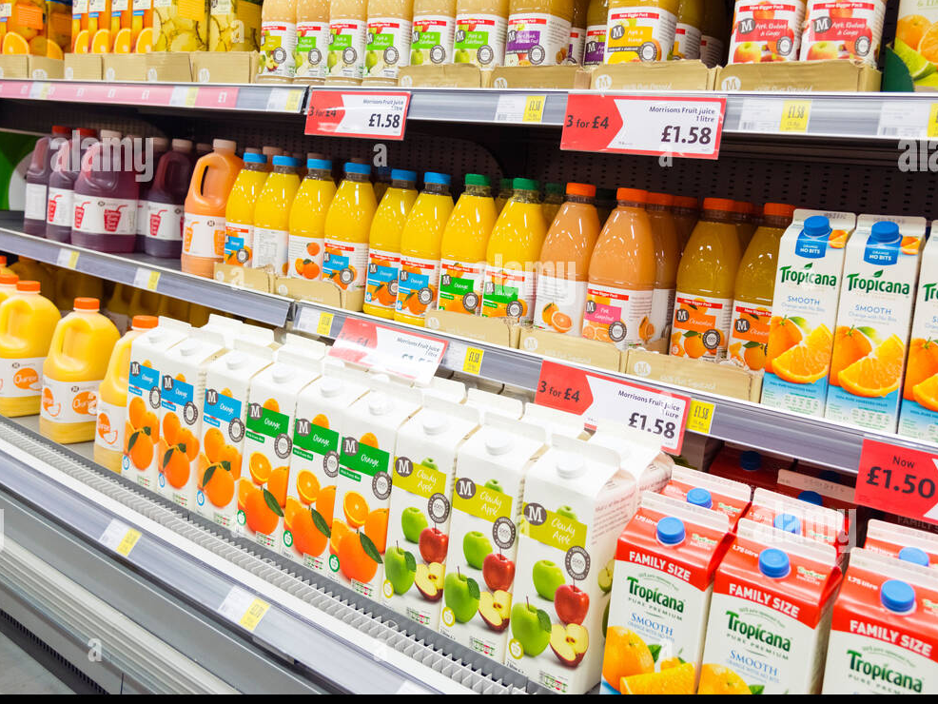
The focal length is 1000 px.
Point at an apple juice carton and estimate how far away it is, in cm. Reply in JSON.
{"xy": [566, 564], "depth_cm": 101.1}
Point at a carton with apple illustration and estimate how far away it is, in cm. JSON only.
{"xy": [429, 510], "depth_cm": 111.0}
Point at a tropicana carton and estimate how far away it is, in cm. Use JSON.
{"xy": [661, 596], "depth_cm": 93.3}
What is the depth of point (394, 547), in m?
1.146
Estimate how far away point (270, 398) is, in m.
1.253
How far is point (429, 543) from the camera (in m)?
1.115
